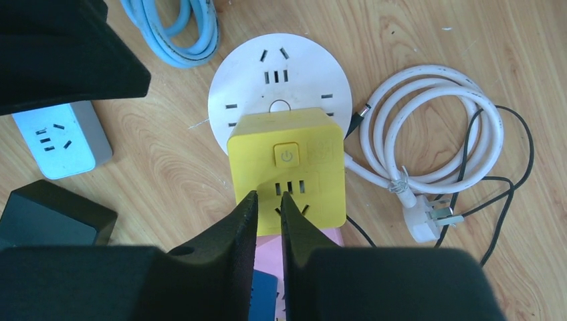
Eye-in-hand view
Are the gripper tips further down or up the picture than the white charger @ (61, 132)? down
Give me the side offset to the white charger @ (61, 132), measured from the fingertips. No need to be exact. left: 152 millimetres
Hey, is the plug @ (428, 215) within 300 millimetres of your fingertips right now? yep
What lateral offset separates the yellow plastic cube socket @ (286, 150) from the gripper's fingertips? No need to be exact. right: 9 millimetres
